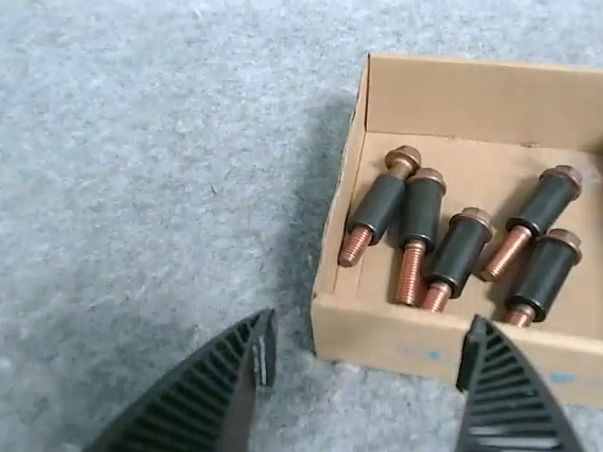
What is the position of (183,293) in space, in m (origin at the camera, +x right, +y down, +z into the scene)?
(-0.056, 0.032, 0.229)

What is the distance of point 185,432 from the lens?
8.5 centimetres

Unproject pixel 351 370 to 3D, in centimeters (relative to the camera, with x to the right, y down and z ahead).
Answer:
(2.1, 6.1, 19.9)

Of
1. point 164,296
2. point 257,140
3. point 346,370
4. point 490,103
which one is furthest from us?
point 257,140

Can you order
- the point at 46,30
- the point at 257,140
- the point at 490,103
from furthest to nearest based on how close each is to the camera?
1. the point at 46,30
2. the point at 257,140
3. the point at 490,103

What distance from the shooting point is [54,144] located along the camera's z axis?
300mm

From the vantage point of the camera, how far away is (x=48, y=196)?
0.27 m

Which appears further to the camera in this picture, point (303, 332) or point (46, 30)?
point (46, 30)

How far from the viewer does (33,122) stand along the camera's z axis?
0.31m

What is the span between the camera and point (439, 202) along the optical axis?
236 mm

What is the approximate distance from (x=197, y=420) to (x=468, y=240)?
16.2 centimetres

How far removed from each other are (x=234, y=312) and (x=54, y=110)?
201 mm

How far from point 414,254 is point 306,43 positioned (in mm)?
202

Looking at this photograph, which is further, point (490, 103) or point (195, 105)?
point (195, 105)

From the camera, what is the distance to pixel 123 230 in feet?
0.84

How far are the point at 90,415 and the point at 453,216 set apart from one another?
18.1 centimetres

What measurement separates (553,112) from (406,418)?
0.18 meters

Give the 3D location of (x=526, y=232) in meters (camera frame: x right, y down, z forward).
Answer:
(0.106, 0.003, 0.222)

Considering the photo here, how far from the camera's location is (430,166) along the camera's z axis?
268 mm

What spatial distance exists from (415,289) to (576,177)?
0.339 feet

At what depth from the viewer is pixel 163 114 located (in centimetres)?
31.2

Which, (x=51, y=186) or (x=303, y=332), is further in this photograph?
(x=51, y=186)

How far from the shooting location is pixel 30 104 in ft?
1.07
